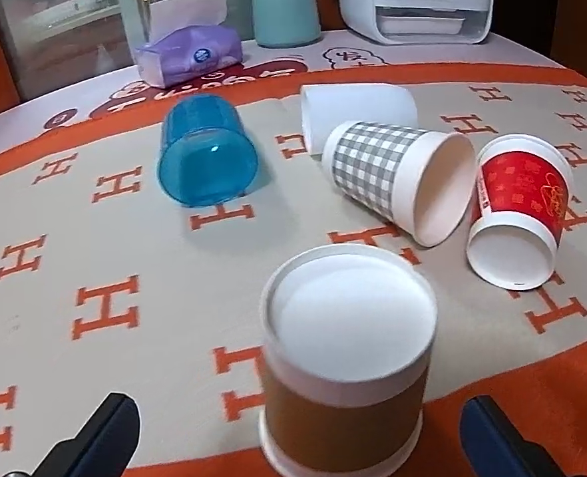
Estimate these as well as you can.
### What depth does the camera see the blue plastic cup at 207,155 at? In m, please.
0.280

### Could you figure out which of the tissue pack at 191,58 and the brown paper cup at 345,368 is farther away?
tissue pack

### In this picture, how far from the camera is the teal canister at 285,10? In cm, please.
59.1

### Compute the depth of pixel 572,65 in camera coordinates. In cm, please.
168.0

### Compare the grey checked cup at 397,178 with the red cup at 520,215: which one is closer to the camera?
red cup

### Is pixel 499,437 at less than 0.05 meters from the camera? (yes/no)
No

